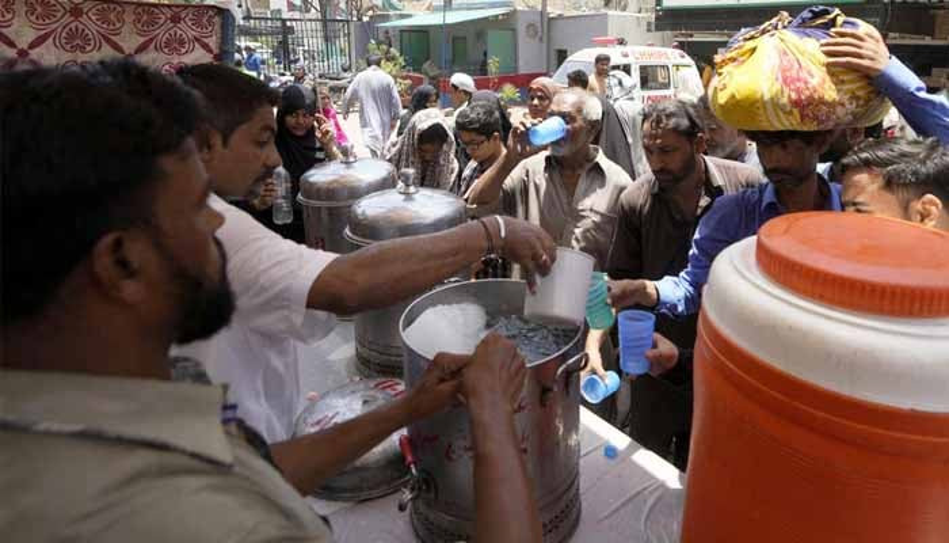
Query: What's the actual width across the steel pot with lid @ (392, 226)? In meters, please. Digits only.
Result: 0.30
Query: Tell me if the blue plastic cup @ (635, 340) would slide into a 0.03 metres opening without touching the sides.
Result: No
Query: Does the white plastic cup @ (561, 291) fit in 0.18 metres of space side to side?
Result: Yes
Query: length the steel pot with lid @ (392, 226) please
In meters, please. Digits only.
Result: 0.55
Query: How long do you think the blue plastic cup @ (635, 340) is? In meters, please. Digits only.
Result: 0.14
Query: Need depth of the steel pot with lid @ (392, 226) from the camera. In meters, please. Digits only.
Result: 1.96
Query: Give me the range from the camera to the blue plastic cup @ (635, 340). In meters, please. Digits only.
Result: 1.63
